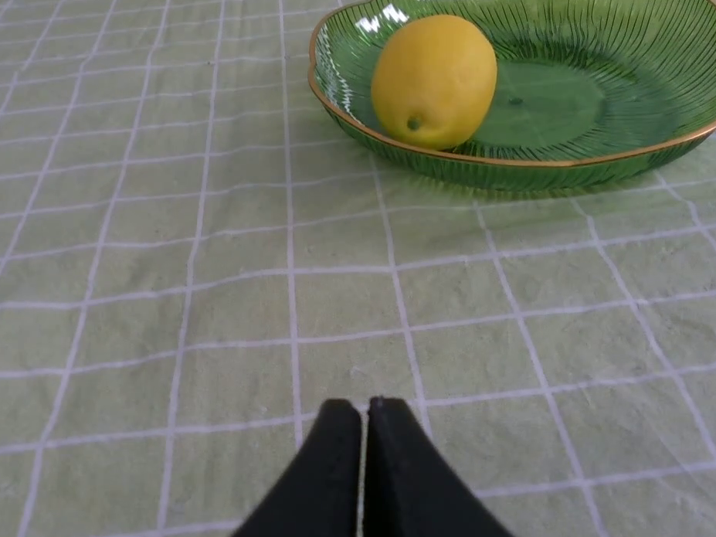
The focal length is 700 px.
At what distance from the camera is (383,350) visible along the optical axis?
29.2 cm

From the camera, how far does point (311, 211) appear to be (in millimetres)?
366

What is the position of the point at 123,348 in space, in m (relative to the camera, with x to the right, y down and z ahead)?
(-0.102, 0.035, 0.302)

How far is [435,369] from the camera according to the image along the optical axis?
0.282 metres

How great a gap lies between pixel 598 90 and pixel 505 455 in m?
0.277

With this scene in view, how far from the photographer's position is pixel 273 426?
0.266 m

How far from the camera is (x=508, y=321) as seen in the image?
0.299 metres

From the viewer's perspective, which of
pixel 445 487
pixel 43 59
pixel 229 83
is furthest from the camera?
pixel 43 59

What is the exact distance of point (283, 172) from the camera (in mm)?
396

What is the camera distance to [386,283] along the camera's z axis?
12.66 inches

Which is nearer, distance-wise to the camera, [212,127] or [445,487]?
[445,487]

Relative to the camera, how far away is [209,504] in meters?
0.244

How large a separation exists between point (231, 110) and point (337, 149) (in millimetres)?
89

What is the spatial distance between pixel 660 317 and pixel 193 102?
12.62 inches

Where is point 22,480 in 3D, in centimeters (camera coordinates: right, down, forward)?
(-12.4, 7.8, 25.6)

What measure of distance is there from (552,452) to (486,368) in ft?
0.142

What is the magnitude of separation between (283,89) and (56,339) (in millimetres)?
238

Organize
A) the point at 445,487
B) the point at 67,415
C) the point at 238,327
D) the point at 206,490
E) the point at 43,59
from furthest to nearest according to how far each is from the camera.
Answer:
the point at 43,59
the point at 238,327
the point at 67,415
the point at 206,490
the point at 445,487

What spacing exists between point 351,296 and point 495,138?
15.1 centimetres

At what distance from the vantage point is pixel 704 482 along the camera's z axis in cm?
23.8

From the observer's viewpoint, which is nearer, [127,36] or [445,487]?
[445,487]

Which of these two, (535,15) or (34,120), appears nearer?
(34,120)

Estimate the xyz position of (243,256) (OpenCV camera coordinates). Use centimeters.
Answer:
(-5.6, -0.6, 34.3)
